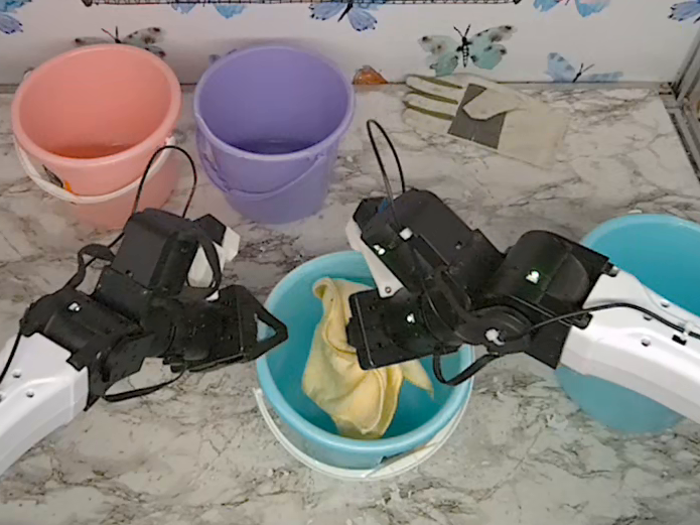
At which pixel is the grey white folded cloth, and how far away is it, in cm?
(488, 110), 119.7 cm
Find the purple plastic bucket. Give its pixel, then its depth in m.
(272, 150), 0.916 m
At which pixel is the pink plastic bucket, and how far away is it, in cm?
(101, 122), 95.8 cm
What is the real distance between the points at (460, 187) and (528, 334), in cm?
62.1
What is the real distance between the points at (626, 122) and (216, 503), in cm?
83.4
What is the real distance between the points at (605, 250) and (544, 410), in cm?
21.4
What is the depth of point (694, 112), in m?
1.262
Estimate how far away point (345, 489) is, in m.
0.846
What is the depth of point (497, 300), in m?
0.516
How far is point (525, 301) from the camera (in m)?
0.502
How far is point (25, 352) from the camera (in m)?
0.545
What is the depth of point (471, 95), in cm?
120.5
